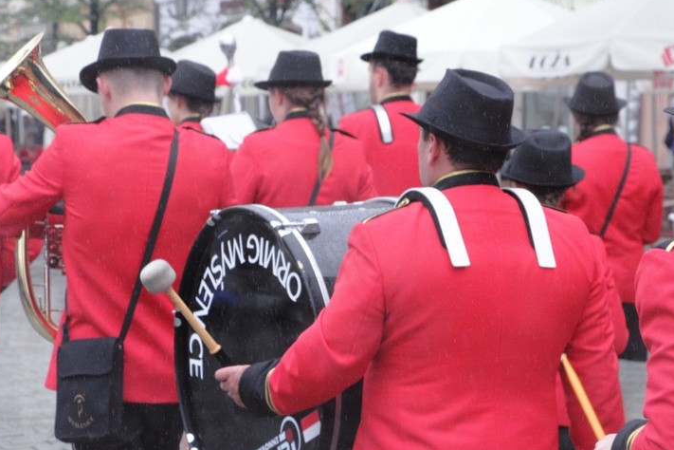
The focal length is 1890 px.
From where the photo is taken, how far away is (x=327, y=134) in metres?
8.87

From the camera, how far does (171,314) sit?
641 centimetres

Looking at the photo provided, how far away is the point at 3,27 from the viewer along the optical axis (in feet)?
143

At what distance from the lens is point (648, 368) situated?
142 inches

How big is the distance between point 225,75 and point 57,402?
8872 millimetres

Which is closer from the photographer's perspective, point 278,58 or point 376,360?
point 376,360

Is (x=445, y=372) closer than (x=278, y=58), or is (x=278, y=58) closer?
(x=445, y=372)

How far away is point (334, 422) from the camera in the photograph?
15.7ft

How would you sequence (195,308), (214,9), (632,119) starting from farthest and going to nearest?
(214,9) → (632,119) → (195,308)

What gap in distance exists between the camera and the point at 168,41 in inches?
1517

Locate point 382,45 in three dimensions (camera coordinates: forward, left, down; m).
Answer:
(10.06, -0.24, -0.95)

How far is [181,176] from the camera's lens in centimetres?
635

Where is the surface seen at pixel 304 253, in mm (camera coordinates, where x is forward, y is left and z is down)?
(4880, 83, 72)

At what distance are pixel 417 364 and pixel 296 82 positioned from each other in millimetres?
4760

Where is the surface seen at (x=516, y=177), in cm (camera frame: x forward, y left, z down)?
(672, -64, -17)

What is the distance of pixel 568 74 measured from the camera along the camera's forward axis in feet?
43.3

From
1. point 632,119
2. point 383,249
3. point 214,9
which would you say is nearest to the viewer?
point 383,249

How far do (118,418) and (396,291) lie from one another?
7.82 ft

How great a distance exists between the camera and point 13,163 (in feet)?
25.6

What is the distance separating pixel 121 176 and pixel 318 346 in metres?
2.24

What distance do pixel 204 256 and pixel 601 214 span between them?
14.6 ft

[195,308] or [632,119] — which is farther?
[632,119]

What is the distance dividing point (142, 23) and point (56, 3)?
15509 mm
